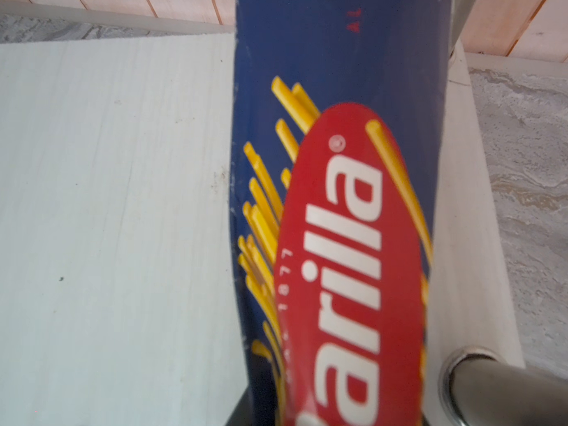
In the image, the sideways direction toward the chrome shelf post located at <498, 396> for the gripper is right.
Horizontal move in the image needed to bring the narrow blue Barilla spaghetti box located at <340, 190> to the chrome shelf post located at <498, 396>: right.
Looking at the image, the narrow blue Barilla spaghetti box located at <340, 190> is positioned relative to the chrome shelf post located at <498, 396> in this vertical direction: up.
